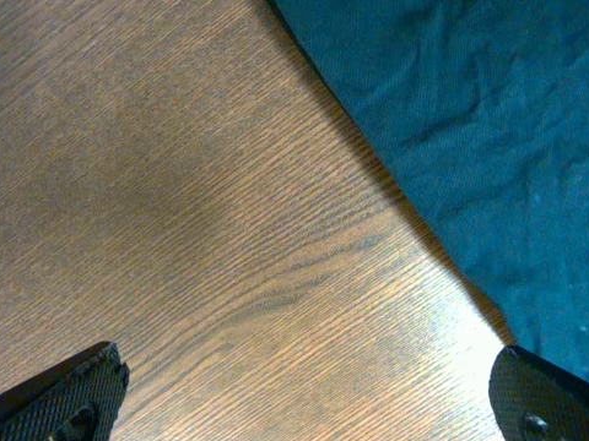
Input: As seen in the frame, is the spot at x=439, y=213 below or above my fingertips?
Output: above
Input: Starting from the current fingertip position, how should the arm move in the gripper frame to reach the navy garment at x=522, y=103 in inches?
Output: right: 4; up: 2; forward: 5
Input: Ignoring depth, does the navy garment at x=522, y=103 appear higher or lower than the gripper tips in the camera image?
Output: higher
